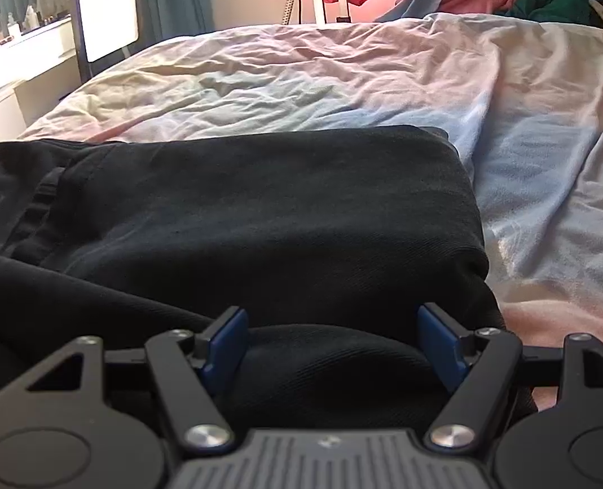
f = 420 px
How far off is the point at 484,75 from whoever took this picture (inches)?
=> I'd say 17.5 in.
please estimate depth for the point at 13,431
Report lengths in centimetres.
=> 5.2 cm from the camera.
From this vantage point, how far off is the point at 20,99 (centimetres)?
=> I'd say 140.2 cm.
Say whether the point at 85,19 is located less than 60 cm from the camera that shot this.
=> no
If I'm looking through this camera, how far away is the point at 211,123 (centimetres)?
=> The point at 211,123 sits about 43.9 cm away.
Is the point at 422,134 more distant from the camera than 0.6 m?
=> no
